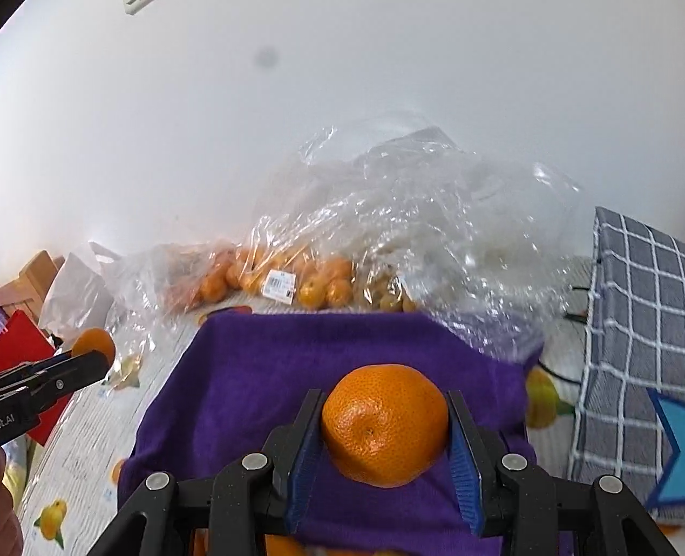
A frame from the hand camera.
<question>Distance of the spot at (662, 358) from the lens? Answer in a sentence.</question>
<answer>Relative to the camera, the spot at (662, 358) sits at a depth of 188 millimetres.</answer>
<question>From the camera, how far is the spot at (149, 396)? Answer in a sentence.</question>
<answer>By my estimate, the spot at (149, 396) is 337 millimetres from the camera.</answer>
<question>Camera distance of the spot at (557, 179)? Answer in a sentence.</question>
<answer>The spot at (557, 179) appears at a camera distance of 199 millimetres.</answer>
<question>what depth is the spot at (339, 241) at
Answer in a sentence.</question>
<answer>From where the picture was taken, the spot at (339, 241) is about 419 millimetres away.</answer>
<question>depth of the spot at (199, 402)
Answer in a sentence.</question>
<answer>The distance from the camera to the spot at (199, 402) is 309 millimetres.</answer>
<question>What's the depth to the spot at (181, 105)? Answer in a sentence.</question>
<answer>Looking through the camera, the spot at (181, 105) is about 409 millimetres away.</answer>
<question>Camera distance of the spot at (643, 219)? Answer in a sentence.</question>
<answer>Relative to the camera, the spot at (643, 219) sits at a depth of 337 millimetres.</answer>
